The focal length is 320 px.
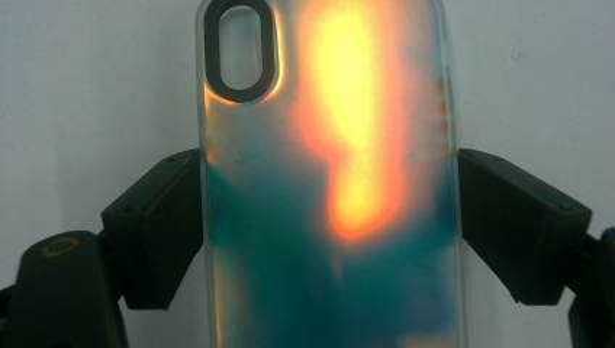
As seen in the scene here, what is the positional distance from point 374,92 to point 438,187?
3.1 centimetres

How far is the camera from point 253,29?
8.6cm

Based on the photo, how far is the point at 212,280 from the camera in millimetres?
83

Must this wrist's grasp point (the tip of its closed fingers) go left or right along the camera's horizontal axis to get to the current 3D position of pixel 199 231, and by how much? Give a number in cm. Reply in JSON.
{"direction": "left", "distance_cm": 3.7}

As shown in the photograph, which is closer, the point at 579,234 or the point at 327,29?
the point at 579,234

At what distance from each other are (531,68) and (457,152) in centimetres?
4.6

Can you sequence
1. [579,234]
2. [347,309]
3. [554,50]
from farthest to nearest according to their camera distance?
1. [554,50]
2. [347,309]
3. [579,234]

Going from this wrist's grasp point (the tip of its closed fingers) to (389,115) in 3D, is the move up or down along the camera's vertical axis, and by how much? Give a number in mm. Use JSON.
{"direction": "up", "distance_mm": 22}

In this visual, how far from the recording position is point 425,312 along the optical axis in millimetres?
84

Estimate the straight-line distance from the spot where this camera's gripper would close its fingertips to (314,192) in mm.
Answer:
31

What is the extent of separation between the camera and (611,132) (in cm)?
10.2

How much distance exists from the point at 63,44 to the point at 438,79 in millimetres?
118

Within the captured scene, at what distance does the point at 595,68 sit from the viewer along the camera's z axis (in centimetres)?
10.3

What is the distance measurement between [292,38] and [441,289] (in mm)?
78

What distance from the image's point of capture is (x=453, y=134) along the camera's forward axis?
0.281 ft

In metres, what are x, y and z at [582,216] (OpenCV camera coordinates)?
(0.053, 0.008, 0.061)

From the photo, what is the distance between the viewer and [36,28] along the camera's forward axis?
0.334 feet

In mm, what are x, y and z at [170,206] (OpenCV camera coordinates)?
(-30, 7, 69)

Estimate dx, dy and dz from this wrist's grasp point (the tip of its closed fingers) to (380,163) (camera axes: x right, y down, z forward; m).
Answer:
(0.011, -0.009, -0.029)

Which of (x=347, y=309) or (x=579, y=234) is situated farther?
(x=347, y=309)

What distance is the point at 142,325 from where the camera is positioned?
0.095 metres

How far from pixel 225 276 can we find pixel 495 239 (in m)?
0.068

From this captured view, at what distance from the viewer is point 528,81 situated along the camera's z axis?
10.3 cm

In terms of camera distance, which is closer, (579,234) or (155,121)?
(579,234)

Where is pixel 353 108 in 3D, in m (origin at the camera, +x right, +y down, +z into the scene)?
(0.012, -0.018, 0.084)

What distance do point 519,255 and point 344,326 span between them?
4.6 cm

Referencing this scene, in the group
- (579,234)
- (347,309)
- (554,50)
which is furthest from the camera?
(554,50)
